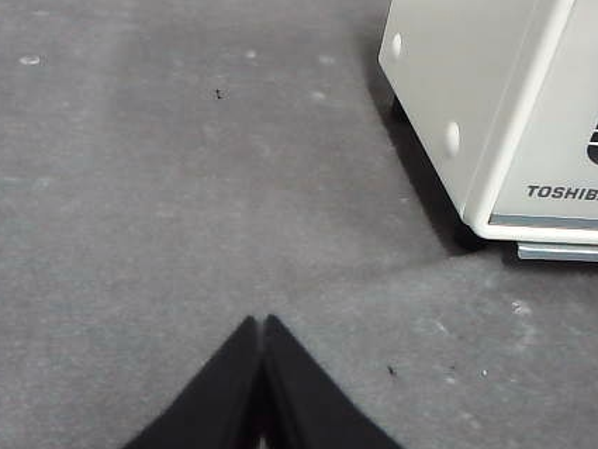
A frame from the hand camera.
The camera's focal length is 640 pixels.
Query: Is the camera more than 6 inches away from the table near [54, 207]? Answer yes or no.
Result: yes
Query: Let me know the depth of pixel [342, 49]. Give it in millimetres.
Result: 557 millimetres
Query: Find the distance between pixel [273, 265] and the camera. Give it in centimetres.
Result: 31.8 centimetres
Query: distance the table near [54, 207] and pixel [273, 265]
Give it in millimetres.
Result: 119 millimetres
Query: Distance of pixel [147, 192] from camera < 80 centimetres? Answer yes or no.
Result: yes
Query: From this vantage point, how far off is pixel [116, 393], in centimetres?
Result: 24.6 centimetres
